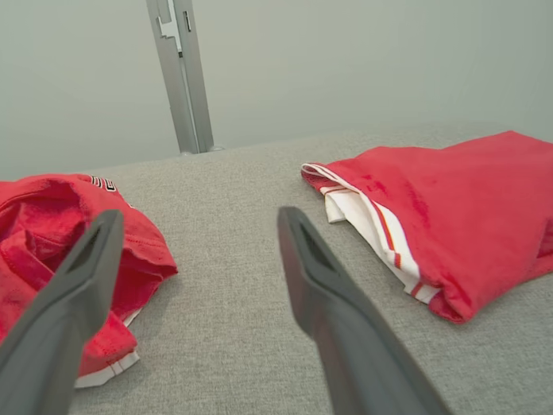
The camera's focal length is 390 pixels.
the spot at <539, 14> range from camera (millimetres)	749
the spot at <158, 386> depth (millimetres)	222
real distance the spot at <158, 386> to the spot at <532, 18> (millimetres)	844
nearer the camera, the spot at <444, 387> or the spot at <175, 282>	spot at <444, 387>
